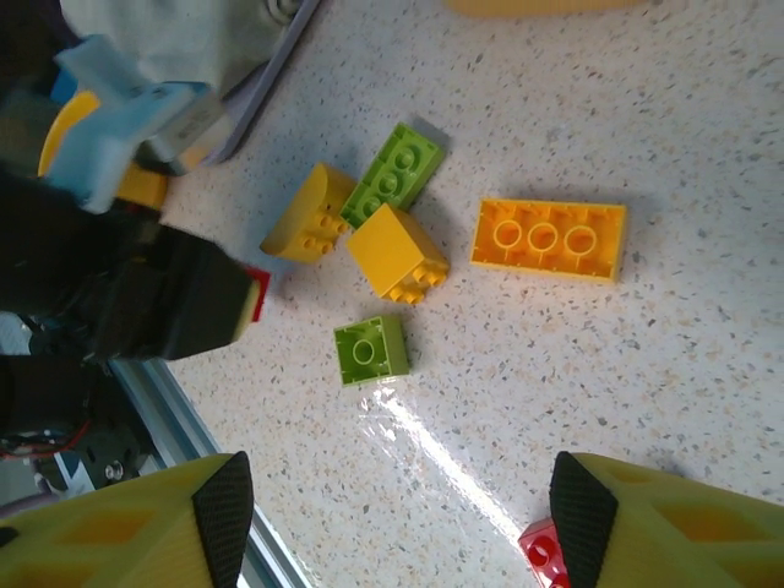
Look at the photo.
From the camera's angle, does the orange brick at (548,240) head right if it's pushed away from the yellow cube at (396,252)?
yes
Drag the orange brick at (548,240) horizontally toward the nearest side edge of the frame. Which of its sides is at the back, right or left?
left
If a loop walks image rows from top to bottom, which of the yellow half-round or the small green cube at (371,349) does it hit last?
the small green cube
